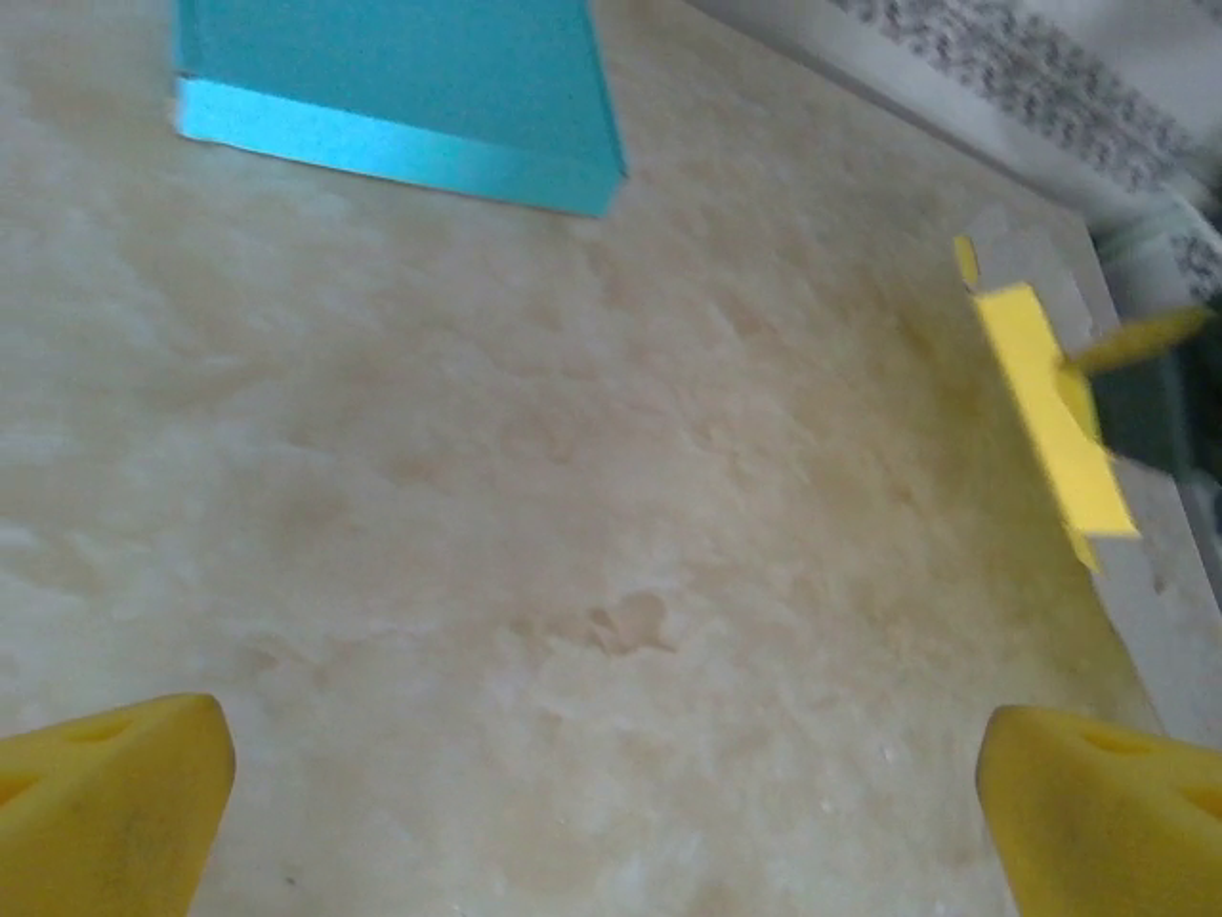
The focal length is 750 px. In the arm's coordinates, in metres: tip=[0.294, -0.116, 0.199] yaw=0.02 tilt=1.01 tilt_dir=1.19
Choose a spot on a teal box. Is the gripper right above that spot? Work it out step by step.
Teal box: at (468, 96)
Going straight down, the gripper lands at: (290, 782)
Gap right in the image ≈ 0.018 m
Gap up in the image ≈ 0.284 m
Image right, in the arm's axes = (cos(yaw), sin(yaw)) = (cos(0.02), sin(0.02)) = (1.000, 0.020)
Image up, in the arm's axes = (-sin(yaw), cos(yaw)) = (-0.020, 1.000)
Move = gap right * image right + gap up * image up = 0.018 * (1.000, 0.020) + 0.284 * (-0.020, 1.000) = (0.012, 0.284) m
New position = tip + move = (0.294, -0.116) + (0.012, 0.284) = (0.306, 0.168) m
Length of the move = sqrt(0.012^2 + 0.284^2) = 0.284 m
Lined up (within 0.02 m)? 0.284 >= 0.02, so no
